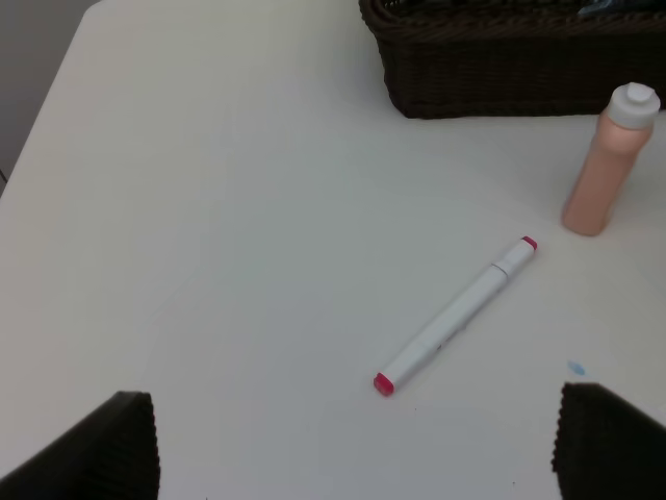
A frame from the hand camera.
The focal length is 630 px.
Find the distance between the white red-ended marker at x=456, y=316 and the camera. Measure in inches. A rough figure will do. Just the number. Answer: 15
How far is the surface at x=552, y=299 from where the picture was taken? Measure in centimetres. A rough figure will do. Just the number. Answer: 40
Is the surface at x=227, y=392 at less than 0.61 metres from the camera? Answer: Yes
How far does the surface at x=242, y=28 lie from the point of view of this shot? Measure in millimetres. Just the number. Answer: 604
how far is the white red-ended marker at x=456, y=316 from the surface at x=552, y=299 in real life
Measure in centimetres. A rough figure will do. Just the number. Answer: 7
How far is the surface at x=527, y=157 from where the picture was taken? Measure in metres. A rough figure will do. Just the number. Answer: 0.48
